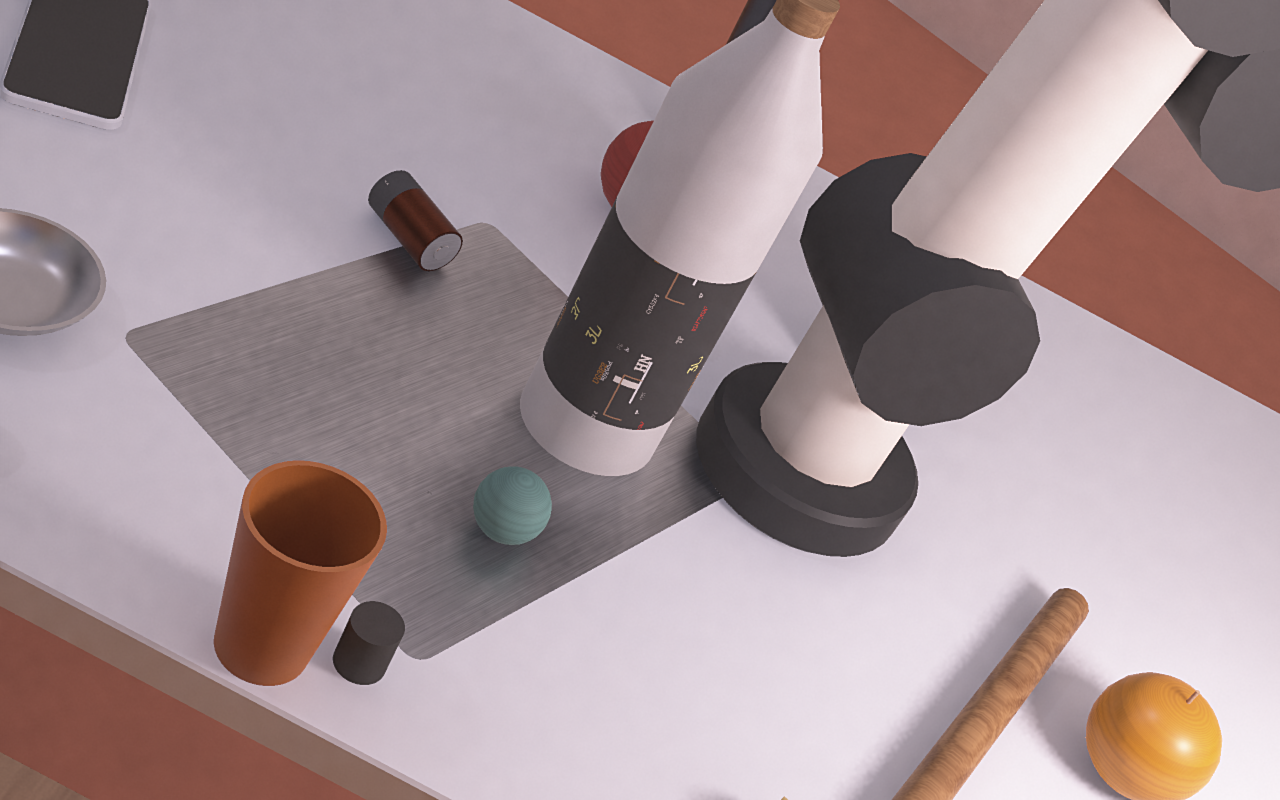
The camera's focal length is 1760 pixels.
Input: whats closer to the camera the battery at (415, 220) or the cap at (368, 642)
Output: The cap.
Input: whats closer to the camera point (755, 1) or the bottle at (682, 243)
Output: The bottle at (682, 243).
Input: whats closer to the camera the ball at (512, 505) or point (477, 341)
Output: The ball at (512, 505).
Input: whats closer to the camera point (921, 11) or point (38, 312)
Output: Point (38, 312).
